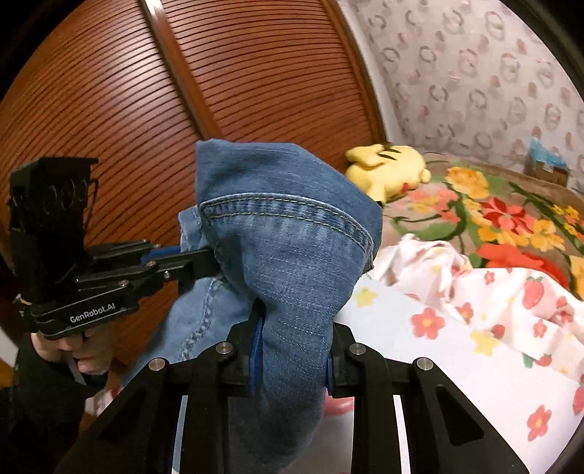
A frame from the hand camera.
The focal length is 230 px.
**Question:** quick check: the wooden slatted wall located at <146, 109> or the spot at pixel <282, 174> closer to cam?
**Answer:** spot at pixel <282, 174>

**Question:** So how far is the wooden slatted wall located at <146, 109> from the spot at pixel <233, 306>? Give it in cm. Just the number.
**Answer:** 58.1

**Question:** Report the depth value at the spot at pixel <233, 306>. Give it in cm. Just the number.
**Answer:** 14.3

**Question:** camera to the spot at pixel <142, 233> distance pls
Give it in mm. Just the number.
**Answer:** 518

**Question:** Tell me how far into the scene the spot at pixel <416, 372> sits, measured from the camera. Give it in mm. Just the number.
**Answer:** 65

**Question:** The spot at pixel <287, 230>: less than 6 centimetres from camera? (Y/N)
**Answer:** N

